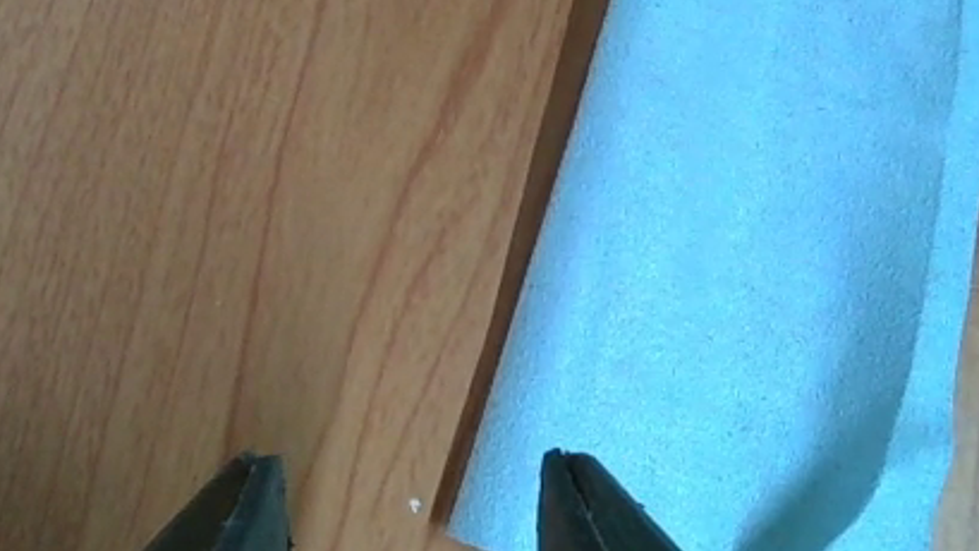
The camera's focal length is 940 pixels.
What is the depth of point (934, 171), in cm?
15.4
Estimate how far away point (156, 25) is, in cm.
15.0
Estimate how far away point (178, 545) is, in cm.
7.4
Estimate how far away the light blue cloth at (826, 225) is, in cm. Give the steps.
True size ≈ 6.8 cm
Edge pixels: (569, 146), (969, 270)
Size in the image = √((969 − 569)² + (270 − 146)²) = 419 px
Depth = focal length × true size ÷ size in the image = 940 × 6.8 ÷ 419 = 15.3 cm
